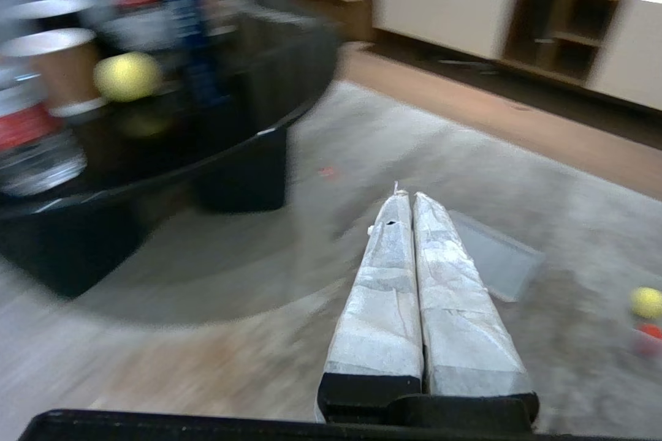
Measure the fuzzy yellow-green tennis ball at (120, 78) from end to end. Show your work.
Actual span ≈ 9.6 cm
Edge pixels: (96, 85), (160, 69)
Span in the image = sqrt((160 - 96)^2 + (85 - 69)^2) = 66 px
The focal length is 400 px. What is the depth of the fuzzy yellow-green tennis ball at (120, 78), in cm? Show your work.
Depth = focal length * actual span / span in the image = 400 * 9.6 / 66 = 58.2 cm
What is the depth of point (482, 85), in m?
1.657
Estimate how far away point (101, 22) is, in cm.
72.7
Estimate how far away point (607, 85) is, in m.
1.395
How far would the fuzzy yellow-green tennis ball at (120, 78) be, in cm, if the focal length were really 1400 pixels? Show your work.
Depth = focal length * actual span / span in the image = 1400 * 9.6 / 66 = 203.6 cm
